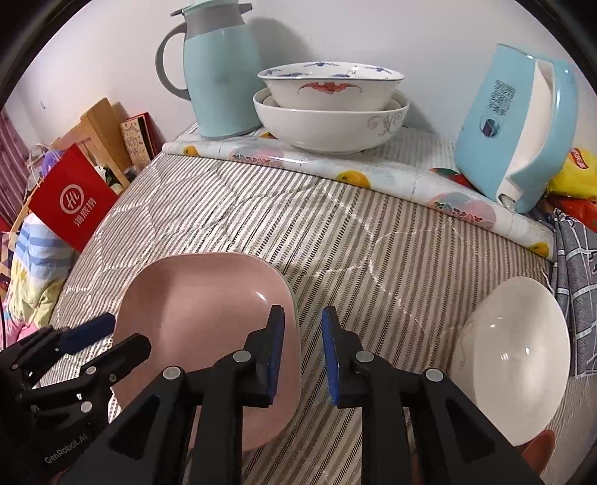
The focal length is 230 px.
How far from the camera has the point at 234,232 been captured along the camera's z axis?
225 millimetres

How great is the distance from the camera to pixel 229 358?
0.248ft

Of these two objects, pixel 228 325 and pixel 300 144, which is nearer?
pixel 228 325

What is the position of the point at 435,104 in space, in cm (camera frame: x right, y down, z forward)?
(21.1, -23.8, 26.2)

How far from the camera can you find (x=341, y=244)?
0.205 meters

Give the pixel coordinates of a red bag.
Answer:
(73,197)

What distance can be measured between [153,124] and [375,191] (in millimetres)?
693

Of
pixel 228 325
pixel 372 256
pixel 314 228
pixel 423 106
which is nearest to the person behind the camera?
pixel 228 325

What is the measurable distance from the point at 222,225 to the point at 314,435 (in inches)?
8.40

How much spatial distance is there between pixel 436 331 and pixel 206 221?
9.84 inches

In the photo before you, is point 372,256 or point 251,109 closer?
point 372,256

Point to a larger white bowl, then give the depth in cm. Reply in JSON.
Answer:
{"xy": [328, 126], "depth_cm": 19.2}

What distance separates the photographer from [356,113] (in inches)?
6.93

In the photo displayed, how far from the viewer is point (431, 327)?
0.159 m

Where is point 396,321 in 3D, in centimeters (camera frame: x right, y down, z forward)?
(7.3, 5.3, 16.5)

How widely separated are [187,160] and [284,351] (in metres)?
0.323

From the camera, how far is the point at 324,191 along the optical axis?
0.794ft

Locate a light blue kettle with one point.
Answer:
(518, 123)

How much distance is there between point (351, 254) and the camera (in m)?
0.199

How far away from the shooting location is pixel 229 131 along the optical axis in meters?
0.309

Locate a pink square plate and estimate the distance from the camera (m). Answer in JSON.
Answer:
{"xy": [209, 320], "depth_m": 0.166}

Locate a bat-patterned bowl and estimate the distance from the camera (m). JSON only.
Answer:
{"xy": [328, 87], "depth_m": 0.173}

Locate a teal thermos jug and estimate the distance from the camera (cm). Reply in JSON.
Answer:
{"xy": [220, 78], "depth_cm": 23.7}
